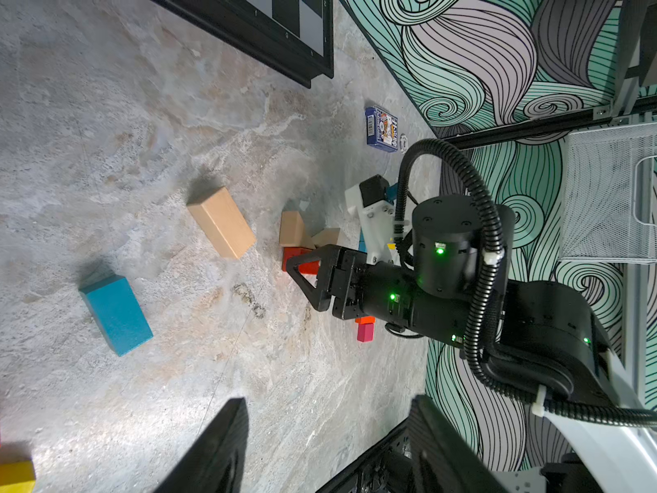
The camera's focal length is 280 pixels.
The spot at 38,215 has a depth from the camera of 7.2in.
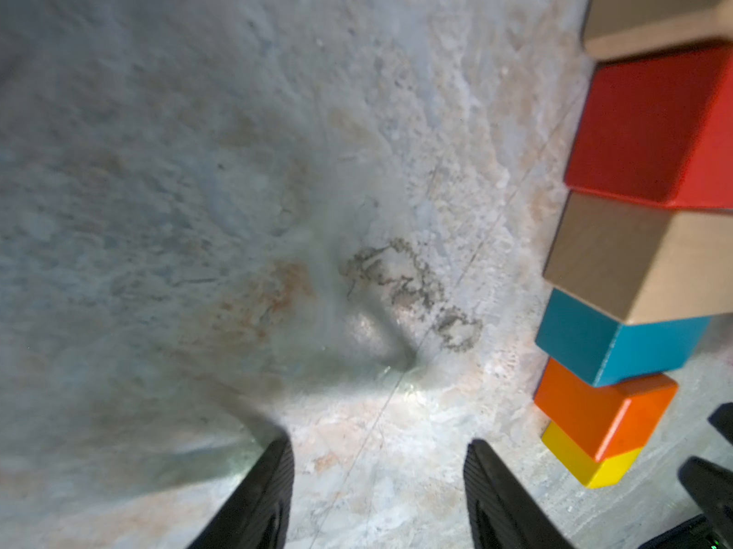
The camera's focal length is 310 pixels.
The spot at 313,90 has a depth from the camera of 2.5in.
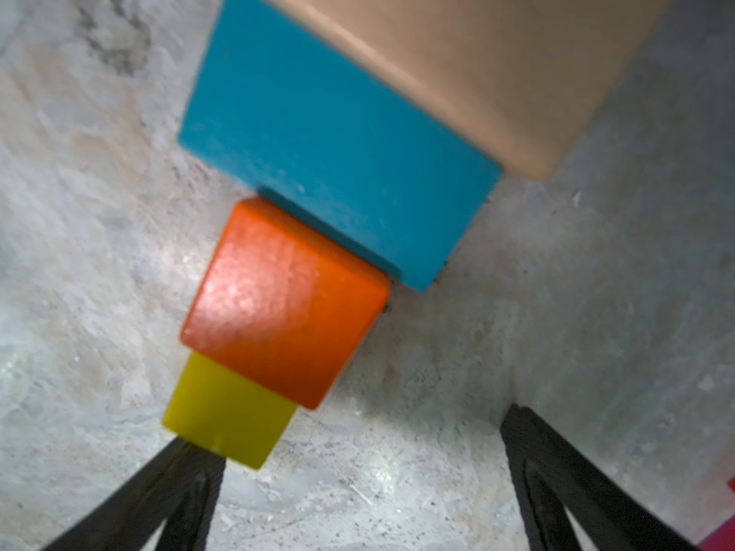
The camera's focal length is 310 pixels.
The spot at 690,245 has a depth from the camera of 3.4in.
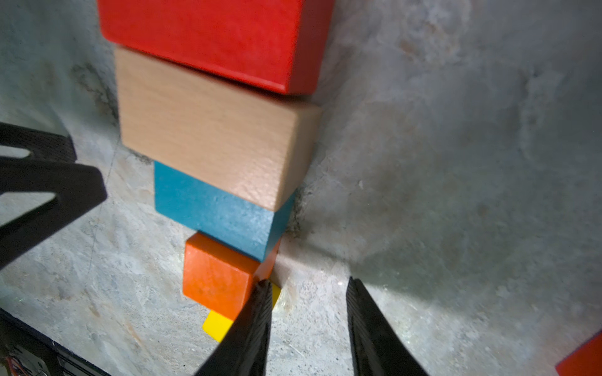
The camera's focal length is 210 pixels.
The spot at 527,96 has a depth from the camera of 2.6in.
